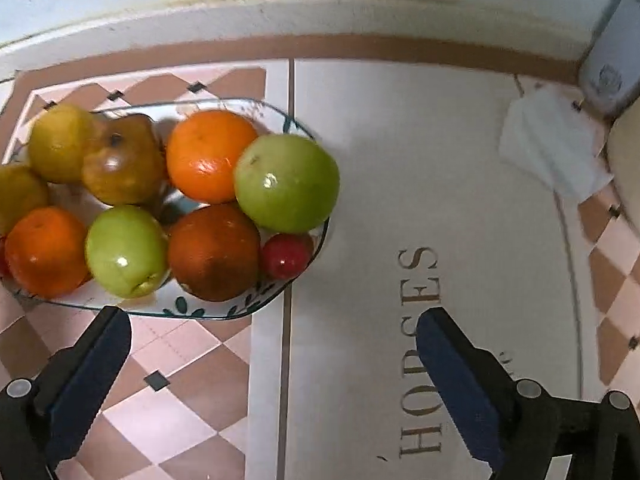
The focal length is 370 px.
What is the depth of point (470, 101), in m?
0.287
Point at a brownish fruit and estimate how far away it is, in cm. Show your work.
Pixel: (213, 245)
Opposite edges: (214, 205), (214, 301)
Apparent size = 301 - 205 = 96 px
True size ≈ 5.3 cm
Distance = focal length × true size / apparent size = 370 × 5.3 / 96 = 20.4 cm
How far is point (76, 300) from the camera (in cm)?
22.1
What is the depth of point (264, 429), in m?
0.201
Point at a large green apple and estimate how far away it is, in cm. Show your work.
Pixel: (286, 180)
Opposite edges: (234, 183), (338, 183)
Apparent size = 338 - 234 = 104 px
True size ≈ 5.5 cm
Distance = focal length × true size / apparent size = 370 × 5.5 / 104 = 19.6 cm
